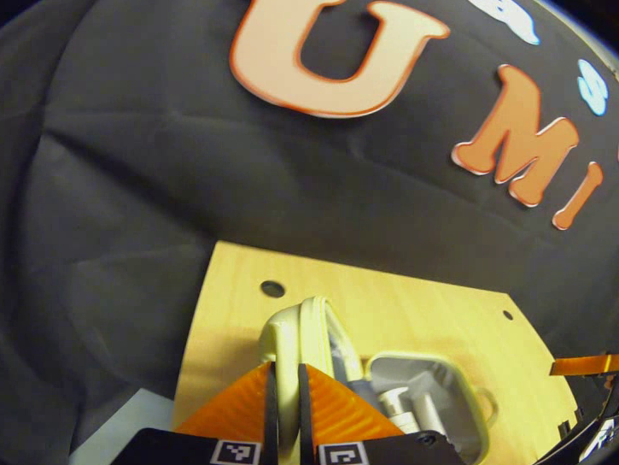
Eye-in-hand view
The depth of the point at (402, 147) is 50 cm.
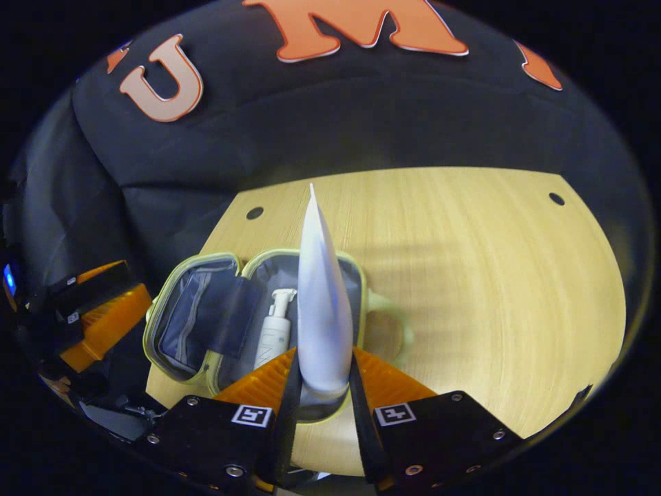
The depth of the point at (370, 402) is 7 cm.
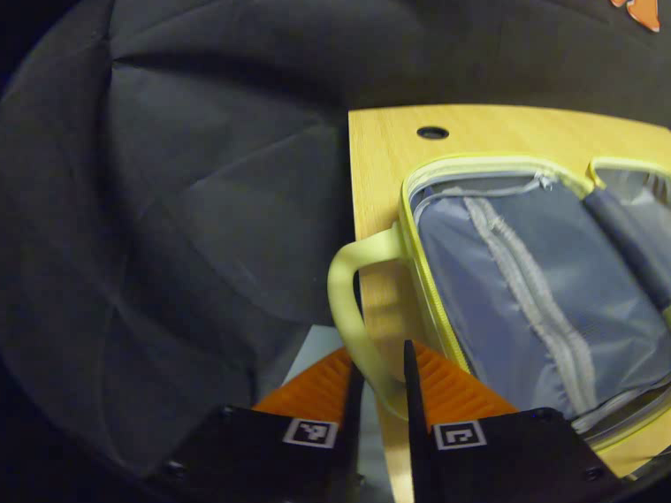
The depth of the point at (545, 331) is 17 cm.
